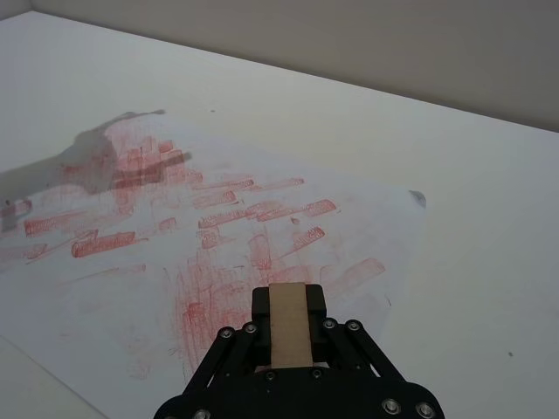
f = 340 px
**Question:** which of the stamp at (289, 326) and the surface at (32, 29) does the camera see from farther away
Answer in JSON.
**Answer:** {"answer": "surface at (32, 29)"}

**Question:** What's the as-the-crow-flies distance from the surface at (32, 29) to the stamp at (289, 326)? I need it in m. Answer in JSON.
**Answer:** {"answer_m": 0.606}

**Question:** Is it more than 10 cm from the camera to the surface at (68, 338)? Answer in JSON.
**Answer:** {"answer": true}

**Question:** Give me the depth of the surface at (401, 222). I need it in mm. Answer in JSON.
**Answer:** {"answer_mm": 231}

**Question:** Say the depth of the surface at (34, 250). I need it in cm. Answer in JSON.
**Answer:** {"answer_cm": 22.4}

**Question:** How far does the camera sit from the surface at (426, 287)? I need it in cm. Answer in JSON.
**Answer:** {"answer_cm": 19.8}

